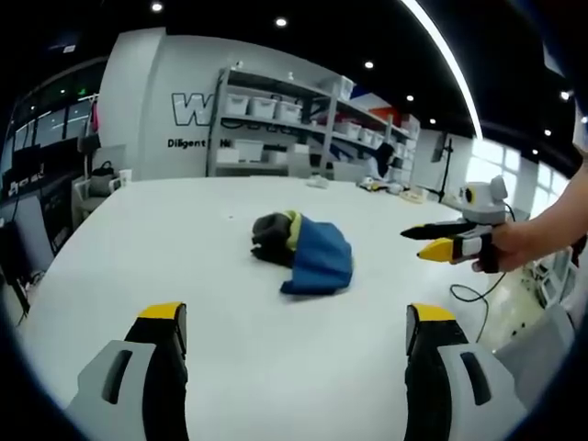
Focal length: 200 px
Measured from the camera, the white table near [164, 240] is thirty-four centimetres away.
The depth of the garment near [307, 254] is thirty-one centimetres.
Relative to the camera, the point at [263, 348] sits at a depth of eighteen centimetres.
